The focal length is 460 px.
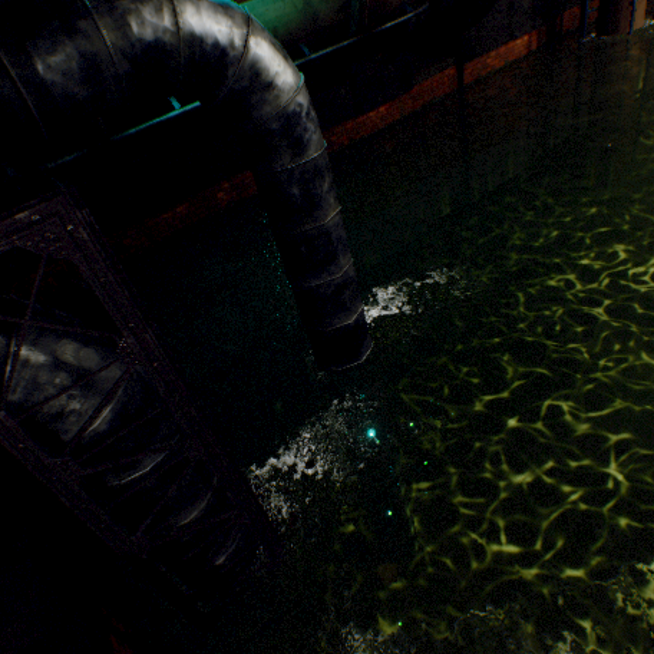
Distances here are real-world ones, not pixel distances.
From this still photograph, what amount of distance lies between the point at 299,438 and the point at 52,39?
25.5 feet

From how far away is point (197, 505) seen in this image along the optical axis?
2623 mm

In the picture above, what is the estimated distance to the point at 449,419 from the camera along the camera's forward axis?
8.91m

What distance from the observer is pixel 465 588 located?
21.0ft

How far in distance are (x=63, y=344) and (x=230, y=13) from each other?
2175 mm

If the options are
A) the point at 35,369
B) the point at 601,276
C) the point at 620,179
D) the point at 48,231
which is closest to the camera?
the point at 48,231

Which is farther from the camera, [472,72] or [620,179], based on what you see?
[620,179]

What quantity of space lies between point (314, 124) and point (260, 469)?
6.80m

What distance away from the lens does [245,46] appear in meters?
2.82

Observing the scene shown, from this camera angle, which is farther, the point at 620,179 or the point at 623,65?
the point at 620,179

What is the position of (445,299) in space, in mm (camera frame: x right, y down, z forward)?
(2869, -662, 11364)

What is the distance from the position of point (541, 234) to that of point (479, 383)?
5.51 meters

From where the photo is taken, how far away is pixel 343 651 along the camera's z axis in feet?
14.2

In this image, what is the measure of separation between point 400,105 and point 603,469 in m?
8.36

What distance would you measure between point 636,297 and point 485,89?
20.5 feet

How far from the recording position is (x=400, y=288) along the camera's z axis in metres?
11.6

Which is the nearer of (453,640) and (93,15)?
(93,15)

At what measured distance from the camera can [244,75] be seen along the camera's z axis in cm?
289

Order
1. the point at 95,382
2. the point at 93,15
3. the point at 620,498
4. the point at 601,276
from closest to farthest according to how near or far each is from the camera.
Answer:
the point at 95,382
the point at 93,15
the point at 620,498
the point at 601,276

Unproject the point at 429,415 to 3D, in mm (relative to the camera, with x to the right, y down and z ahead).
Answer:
(2006, 1755, 9096)

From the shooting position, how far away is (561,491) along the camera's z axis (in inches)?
287

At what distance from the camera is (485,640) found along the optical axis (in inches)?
229

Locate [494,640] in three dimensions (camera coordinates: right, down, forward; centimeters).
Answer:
(211, 398, 581)
